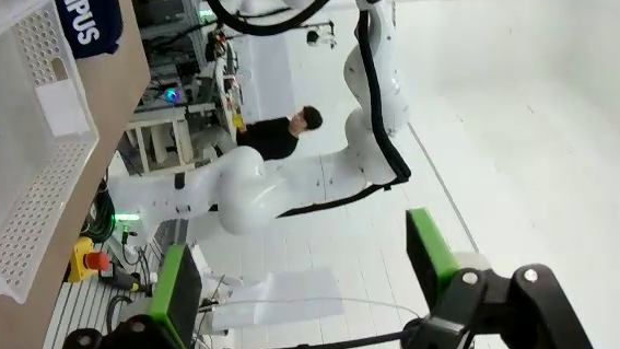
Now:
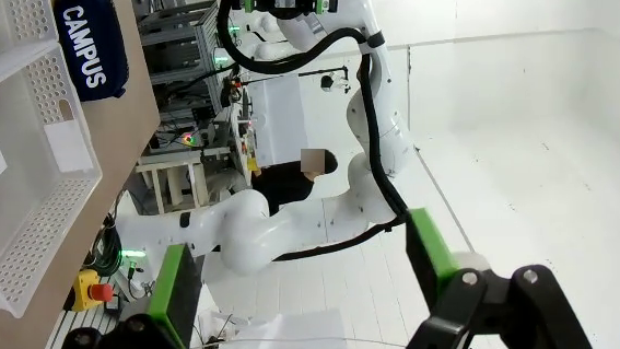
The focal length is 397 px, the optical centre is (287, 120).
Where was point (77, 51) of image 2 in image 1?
[68, 6]
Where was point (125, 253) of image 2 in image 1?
[118, 217]
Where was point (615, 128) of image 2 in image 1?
[599, 94]
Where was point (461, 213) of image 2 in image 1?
[445, 171]
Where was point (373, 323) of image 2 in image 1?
[359, 279]
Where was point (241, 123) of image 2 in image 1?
[226, 78]
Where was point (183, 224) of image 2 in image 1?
[177, 186]
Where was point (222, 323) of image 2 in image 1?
[215, 284]
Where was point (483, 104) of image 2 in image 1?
[468, 63]
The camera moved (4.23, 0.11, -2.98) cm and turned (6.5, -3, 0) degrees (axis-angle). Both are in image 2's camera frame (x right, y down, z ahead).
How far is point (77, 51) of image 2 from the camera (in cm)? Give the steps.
Match in image 1: (68, 6)
Lens distortion: too large to triangulate
Estimated depth ≈ 59.9 cm
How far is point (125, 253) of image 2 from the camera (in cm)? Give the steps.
Match in image 1: (118, 217)
Lens distortion: too large to triangulate
Estimated depth ≈ 88.2 cm
